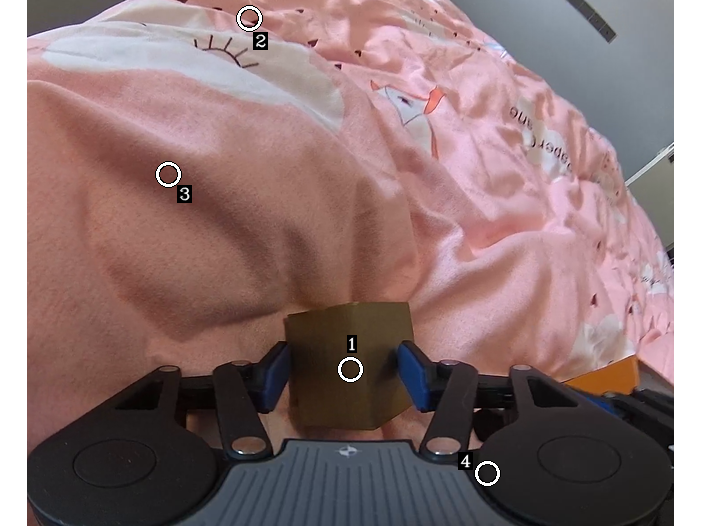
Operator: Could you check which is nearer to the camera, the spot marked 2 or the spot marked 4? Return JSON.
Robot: {"value": "spot marked 4"}
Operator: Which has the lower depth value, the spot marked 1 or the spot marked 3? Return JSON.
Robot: {"value": "spot marked 3"}
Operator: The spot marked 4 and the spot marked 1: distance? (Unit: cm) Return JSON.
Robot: {"value_cm": 7.9}
